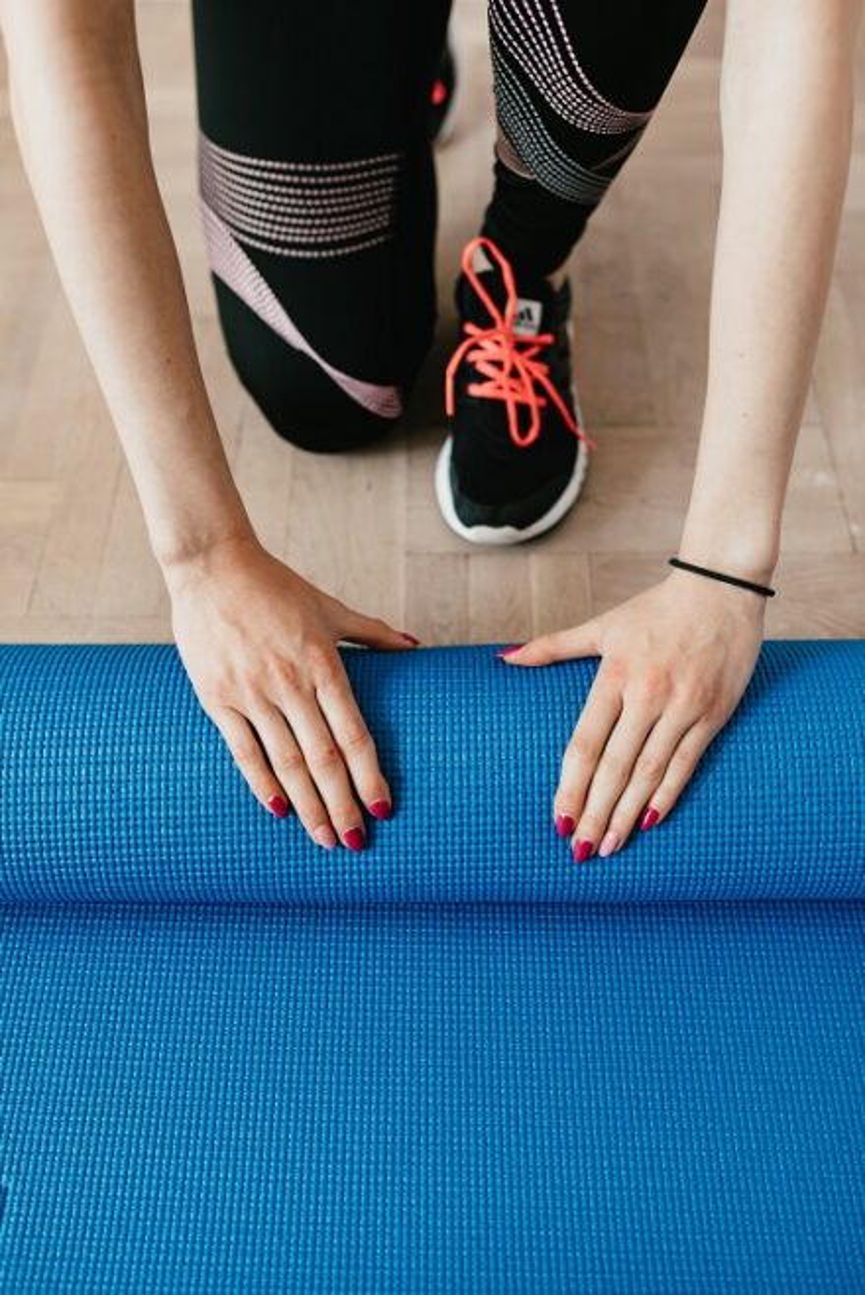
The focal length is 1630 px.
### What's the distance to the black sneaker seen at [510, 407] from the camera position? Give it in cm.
around 110.4 cm

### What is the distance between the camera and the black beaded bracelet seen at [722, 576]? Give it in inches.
around 32.6 in

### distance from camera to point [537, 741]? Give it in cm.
around 81.7 cm

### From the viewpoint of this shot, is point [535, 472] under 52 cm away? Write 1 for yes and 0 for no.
0

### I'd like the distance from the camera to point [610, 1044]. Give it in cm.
around 81.6 cm

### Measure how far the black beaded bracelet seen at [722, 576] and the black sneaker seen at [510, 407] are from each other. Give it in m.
around 0.319 m

